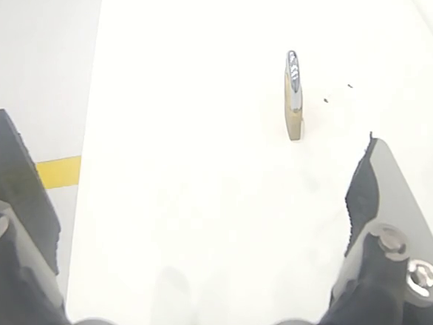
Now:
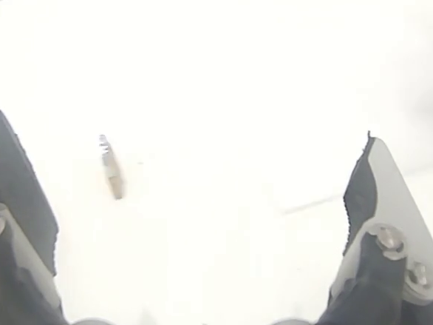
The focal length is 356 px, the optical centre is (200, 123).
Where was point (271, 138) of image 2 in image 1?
out of view
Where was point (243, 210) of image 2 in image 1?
out of view
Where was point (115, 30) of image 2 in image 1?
out of view
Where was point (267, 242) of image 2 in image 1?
out of view
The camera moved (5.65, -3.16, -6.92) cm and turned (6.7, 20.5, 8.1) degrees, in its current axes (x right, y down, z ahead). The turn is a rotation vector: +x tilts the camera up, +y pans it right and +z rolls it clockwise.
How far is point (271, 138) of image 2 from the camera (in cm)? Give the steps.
Same point in image 1: out of view, so can't triangulate
Estimated depth ≈ 37.6 cm
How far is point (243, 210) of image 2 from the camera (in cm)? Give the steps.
Same point in image 1: out of view, so can't triangulate
Estimated depth ≈ 33.0 cm
